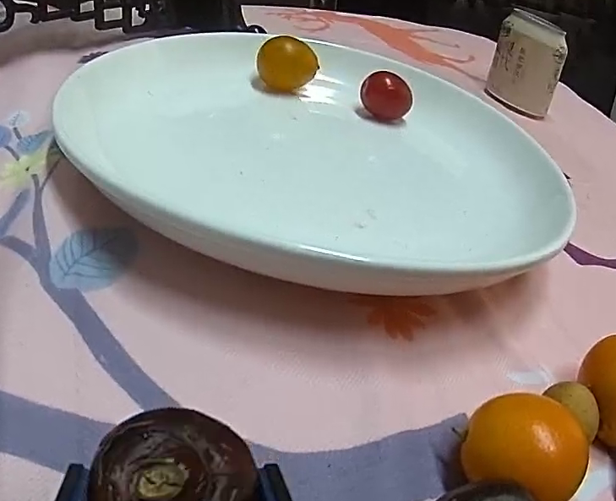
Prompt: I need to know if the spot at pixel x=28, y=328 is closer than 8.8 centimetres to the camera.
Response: no

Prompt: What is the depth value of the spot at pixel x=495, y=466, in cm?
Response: 12.5 centimetres

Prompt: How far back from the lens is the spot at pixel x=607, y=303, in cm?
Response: 24.1 centimetres

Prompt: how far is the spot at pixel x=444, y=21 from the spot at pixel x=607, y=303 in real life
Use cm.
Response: 229.6 centimetres

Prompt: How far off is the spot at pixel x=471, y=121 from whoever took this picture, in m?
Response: 0.317 metres

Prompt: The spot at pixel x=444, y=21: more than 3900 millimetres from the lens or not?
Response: no

